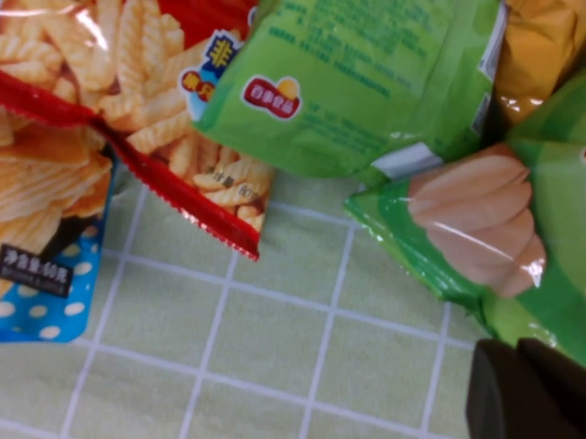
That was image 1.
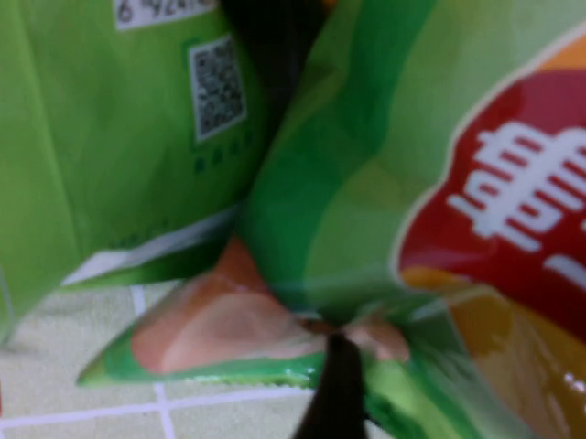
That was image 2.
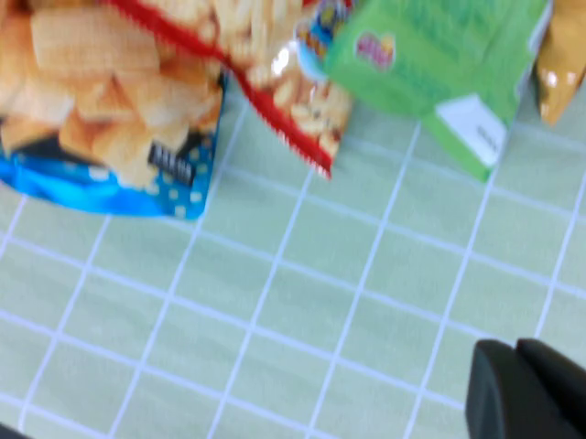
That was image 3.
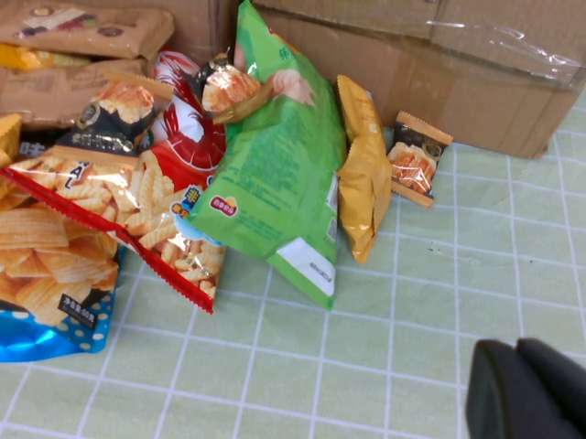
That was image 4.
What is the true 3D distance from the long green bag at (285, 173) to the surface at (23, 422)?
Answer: The surface at (23, 422) lies at a distance from the long green bag at (285, 173) of about 22.7 centimetres.
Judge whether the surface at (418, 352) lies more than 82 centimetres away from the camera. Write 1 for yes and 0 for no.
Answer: 0
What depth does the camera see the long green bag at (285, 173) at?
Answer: From the viewpoint of this photo, the long green bag at (285, 173) is 36.1 centimetres away.
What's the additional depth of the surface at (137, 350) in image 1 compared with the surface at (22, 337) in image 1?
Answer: From the camera, the surface at (137, 350) in image 1 is more distant than the surface at (22, 337) in image 1 by 4.5 centimetres.
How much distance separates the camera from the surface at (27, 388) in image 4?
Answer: In camera coordinates, the surface at (27, 388) in image 4 has a depth of 36.1 centimetres.
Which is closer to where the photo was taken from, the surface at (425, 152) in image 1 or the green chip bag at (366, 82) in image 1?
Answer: Of the green chip bag at (366, 82) in image 1 and the surface at (425, 152) in image 1, the one nearer the lens is the green chip bag at (366, 82) in image 1.
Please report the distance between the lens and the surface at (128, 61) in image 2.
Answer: The surface at (128, 61) in image 2 sits 7.3 centimetres from the camera.
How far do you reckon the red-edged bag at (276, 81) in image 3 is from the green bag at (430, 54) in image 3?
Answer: In the real scene, the red-edged bag at (276, 81) in image 3 and the green bag at (430, 54) in image 3 are separated by 7.5 centimetres, point to point.
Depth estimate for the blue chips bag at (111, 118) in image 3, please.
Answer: The depth of the blue chips bag at (111, 118) in image 3 is 24.8 centimetres.
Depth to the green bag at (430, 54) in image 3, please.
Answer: Along the camera's viewing axis, the green bag at (430, 54) in image 3 is 22.6 centimetres out.
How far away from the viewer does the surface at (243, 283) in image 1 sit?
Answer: The distance from the camera to the surface at (243, 283) in image 1 is 24.5 centimetres.
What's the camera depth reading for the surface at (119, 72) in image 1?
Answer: The estimated depth of the surface at (119, 72) in image 1 from the camera is 18.8 centimetres.
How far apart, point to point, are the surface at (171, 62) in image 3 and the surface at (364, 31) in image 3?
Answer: The distance separating the surface at (171, 62) in image 3 and the surface at (364, 31) in image 3 is roughly 10.8 centimetres.
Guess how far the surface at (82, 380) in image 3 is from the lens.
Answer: The depth of the surface at (82, 380) in image 3 is 29.4 centimetres.
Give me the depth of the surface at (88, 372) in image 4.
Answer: The surface at (88, 372) in image 4 sits 36.9 centimetres from the camera.
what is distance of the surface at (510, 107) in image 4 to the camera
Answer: The surface at (510, 107) in image 4 lies at roughly 46.4 centimetres from the camera.
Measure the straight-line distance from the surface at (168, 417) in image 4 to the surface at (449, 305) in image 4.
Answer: The actual distance between the surface at (168, 417) in image 4 and the surface at (449, 305) in image 4 is close to 21.5 centimetres.
